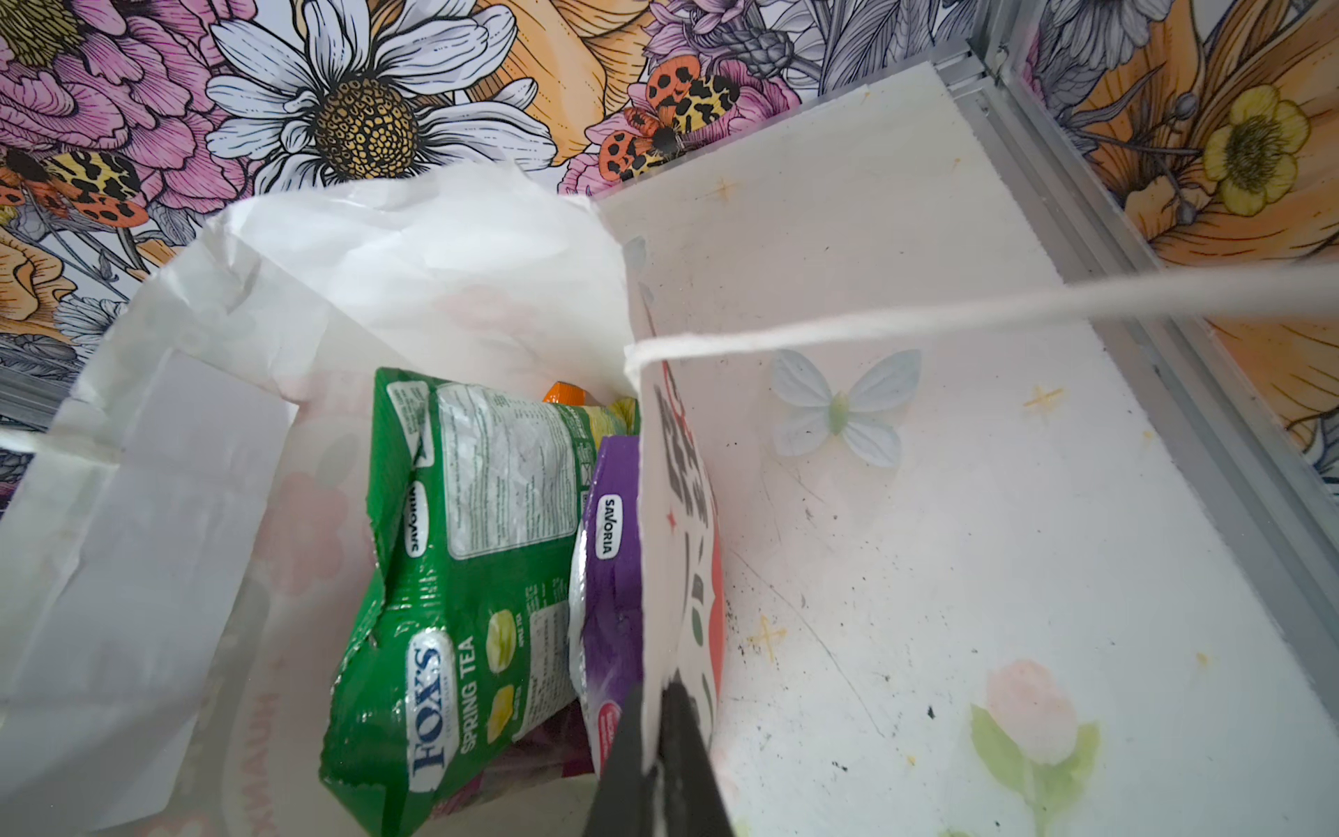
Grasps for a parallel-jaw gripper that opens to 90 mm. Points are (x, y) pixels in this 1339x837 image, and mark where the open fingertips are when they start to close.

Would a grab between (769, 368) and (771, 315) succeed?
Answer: Yes

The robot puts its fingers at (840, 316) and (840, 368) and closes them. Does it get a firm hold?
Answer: No

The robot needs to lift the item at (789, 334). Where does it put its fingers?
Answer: [[765, 318], [766, 365]]

